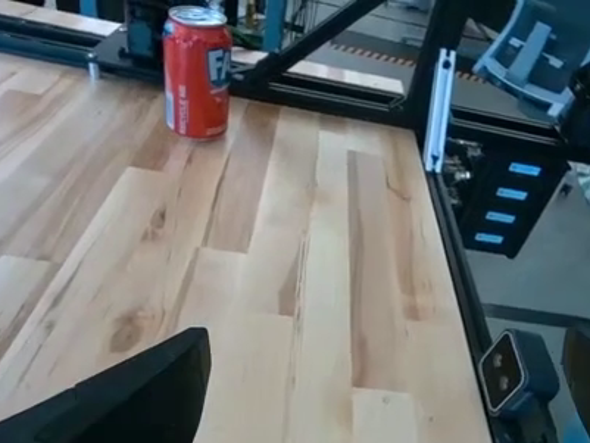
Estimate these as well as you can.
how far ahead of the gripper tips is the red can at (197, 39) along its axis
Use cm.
40.7
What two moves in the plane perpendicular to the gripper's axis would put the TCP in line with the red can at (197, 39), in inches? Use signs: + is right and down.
(-6.0, -4.2)
